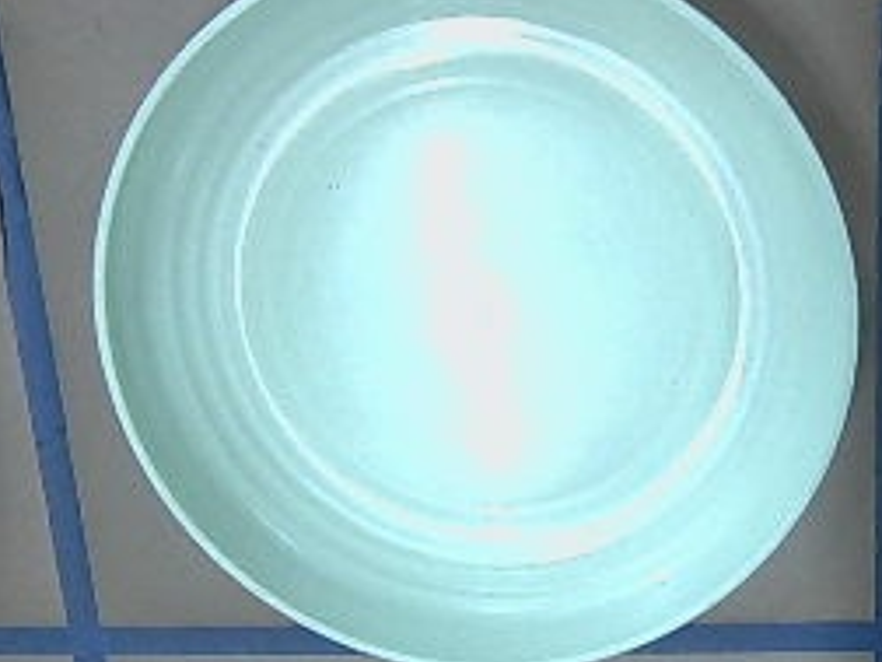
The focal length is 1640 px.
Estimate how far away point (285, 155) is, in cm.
42.3
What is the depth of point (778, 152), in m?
0.405
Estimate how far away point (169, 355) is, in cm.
43.5
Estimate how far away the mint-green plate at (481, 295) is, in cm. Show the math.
True size ≈ 19.5 cm
Edges: (99, 302), (855, 302)
Size in the image = 855 - 99 = 756 px
Depth = focal length * true size / size in the image = 1640 * 19.5 / 756 = 42.3 cm
